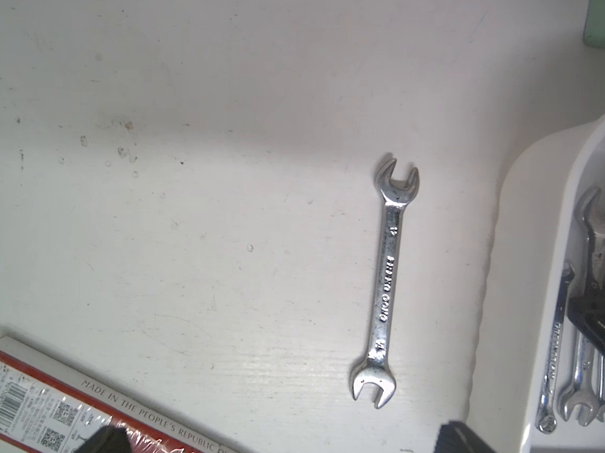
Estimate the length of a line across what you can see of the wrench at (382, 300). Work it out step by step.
Actual span ~ 12.2 cm
Edges: (373, 384), (396, 183)
Span in pixels = sqrt((396 - 373)**2 + (384 - 183)**2) = 202 px
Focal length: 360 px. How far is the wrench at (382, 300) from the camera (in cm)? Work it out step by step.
Depth = focal length * actual span / span in pixels = 360 * 12.2 / 202 = 21.7 cm
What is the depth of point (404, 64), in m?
0.21
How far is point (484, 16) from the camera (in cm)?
21.2
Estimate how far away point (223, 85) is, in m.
0.21
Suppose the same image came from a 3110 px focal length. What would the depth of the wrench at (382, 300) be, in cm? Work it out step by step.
Depth = focal length * actual span / span in pixels = 3110 * 12.2 / 202 = 187.8 cm
